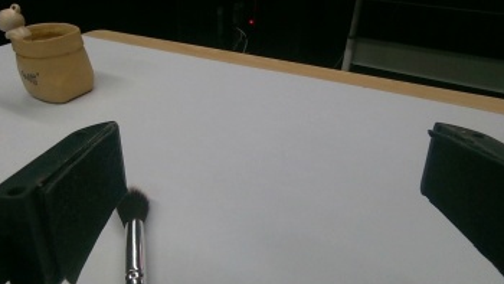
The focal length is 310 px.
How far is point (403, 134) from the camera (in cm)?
31.9
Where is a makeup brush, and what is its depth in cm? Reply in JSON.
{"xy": [131, 208], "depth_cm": 21.3}
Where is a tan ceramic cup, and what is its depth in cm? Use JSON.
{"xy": [54, 64], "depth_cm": 34.8}
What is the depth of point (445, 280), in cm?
18.6
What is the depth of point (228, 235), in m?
0.214
